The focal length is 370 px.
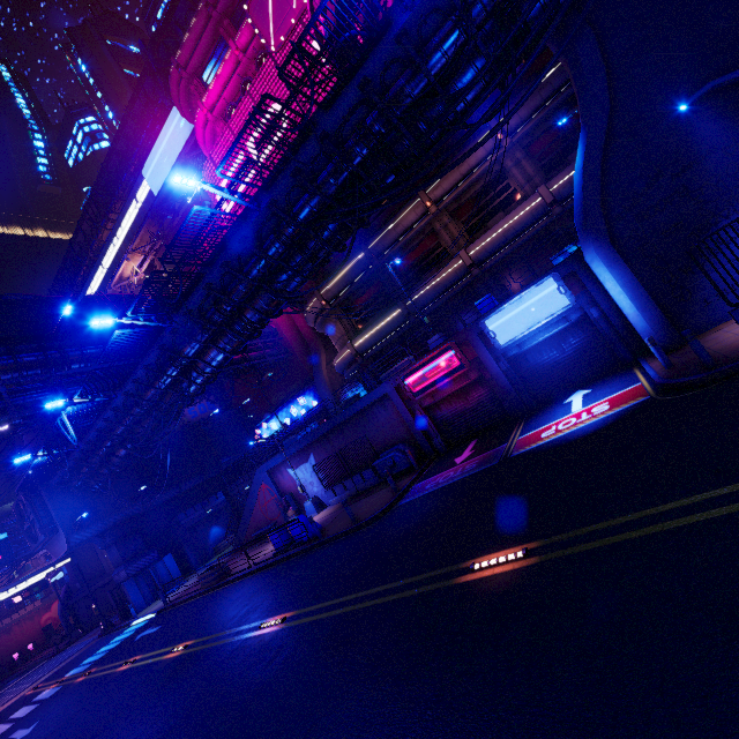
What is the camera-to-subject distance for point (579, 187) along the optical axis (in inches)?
510

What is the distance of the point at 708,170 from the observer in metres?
11.4

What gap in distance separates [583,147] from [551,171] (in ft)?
28.3

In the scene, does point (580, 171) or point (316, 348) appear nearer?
point (580, 171)

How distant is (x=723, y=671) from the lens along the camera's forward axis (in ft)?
10.7

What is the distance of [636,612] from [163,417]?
24942 mm

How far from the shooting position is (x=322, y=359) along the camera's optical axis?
131ft

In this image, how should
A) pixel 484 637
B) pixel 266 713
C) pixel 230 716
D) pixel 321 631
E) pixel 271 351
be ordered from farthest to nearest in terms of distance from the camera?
pixel 271 351, pixel 321 631, pixel 230 716, pixel 266 713, pixel 484 637

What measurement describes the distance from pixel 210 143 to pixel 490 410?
32275 mm

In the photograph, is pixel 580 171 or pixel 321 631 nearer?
pixel 321 631

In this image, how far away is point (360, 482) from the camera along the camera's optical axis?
72.3 feet

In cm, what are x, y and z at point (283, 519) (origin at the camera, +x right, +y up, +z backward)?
(-617, -1073, -2652)

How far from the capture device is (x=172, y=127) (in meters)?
41.2

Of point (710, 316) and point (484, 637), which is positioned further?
point (710, 316)

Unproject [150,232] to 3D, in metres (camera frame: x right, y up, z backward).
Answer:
(-29.09, 18.19, -49.12)

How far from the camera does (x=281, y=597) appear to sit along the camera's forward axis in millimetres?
12617

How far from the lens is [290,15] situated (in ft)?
78.1

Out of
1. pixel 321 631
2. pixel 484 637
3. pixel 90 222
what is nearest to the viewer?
pixel 484 637

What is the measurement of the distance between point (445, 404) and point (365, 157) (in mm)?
12257

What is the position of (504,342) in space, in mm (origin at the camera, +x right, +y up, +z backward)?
(6115, 1234, -16797)

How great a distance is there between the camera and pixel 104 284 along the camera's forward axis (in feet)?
177

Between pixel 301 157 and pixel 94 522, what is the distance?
33.3 meters

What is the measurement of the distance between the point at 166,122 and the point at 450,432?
46.6 metres
